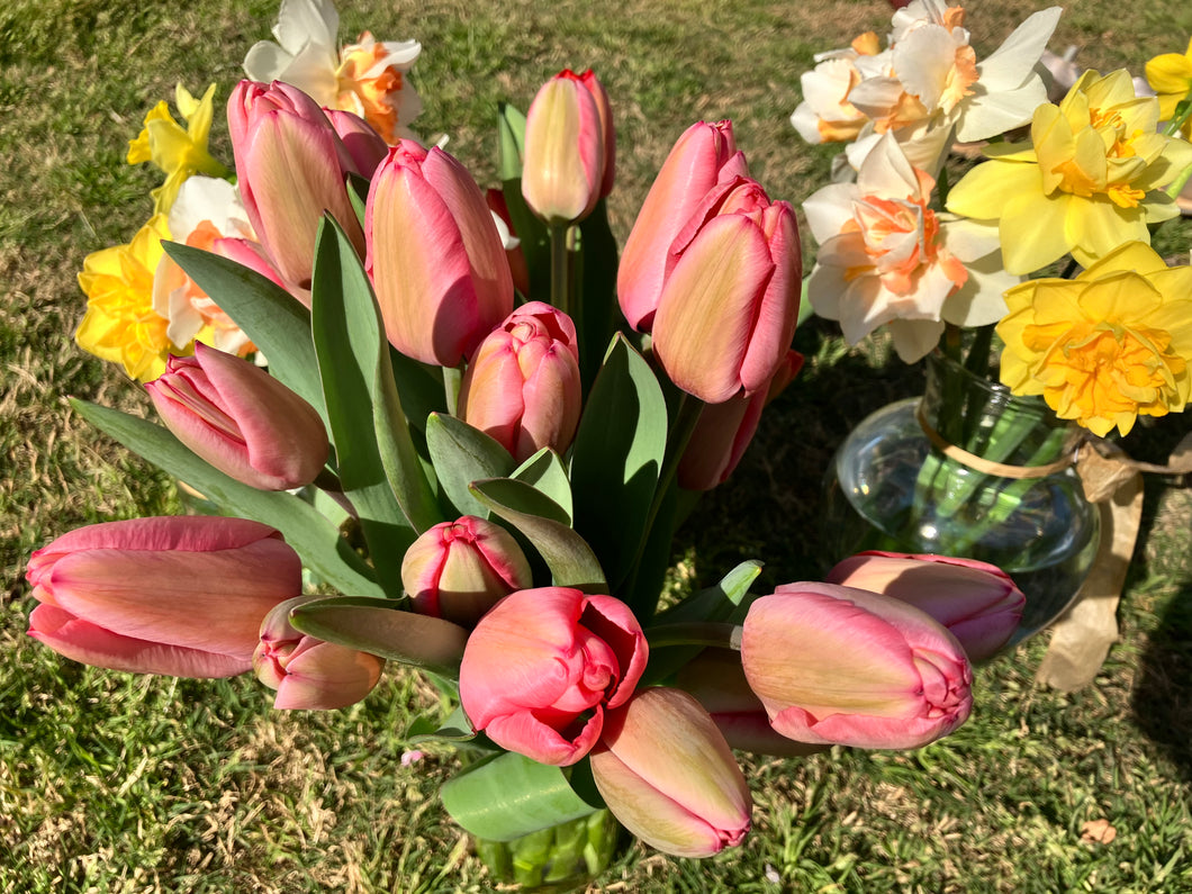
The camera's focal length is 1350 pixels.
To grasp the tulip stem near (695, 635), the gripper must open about 0.3 in.
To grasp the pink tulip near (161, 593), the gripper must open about 1.6 in.
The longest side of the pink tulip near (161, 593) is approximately 2.8 in.
